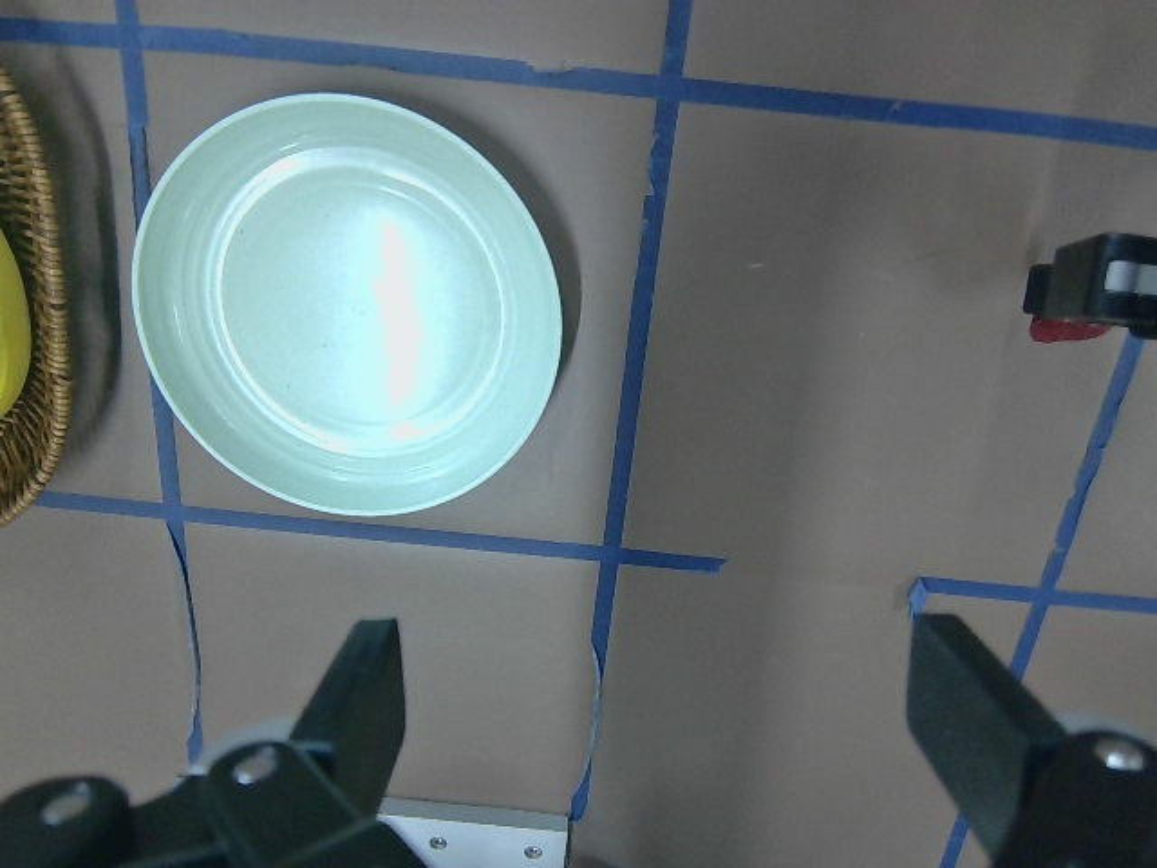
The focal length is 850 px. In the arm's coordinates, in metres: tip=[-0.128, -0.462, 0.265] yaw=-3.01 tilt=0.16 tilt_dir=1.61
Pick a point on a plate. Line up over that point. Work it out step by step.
Plate: at (348, 311)
Where the gripper would land: (634, 316)
Offset right in the image ≈ -0.136 m
Offset up in the image ≈ 0.006 m
Image right, in the arm's axes = (cos(yaw), sin(yaw)) = (cos(-3.01), sin(-3.01)) = (-0.991, -0.131)
Image up, in the arm's axes = (-sin(yaw), cos(yaw)) = (0.131, -0.991)
Move = offset right × image right + offset up × image up = -0.136 × (-0.991, -0.131) + 0.006 × (0.131, -0.991) = (0.136, 0.012) m
Target = tip + move = (-0.128, -0.462) + (0.136, 0.012) = (0.008, -0.450) m
Length of the move = √(0.136² + 0.012²) = 0.137 m
Lined up before the move (within 0.02 m)? 0.137 ≥ 0.02, so no
